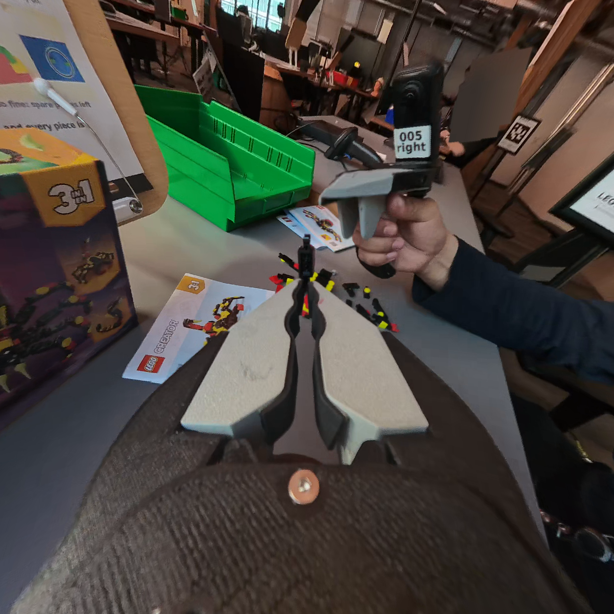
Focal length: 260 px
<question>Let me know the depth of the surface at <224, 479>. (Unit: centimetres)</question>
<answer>Its depth is about 5.1 cm.</answer>
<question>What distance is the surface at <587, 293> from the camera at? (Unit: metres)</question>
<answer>It's 2.924 m away.</answer>
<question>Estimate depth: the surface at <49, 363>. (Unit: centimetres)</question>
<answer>Looks like 16.4 cm.</answer>
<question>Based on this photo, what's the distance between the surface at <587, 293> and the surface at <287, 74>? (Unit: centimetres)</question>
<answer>423.7 cm</answer>
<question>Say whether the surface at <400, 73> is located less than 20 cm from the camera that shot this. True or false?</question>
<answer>False</answer>
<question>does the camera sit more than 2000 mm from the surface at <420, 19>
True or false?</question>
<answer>True</answer>
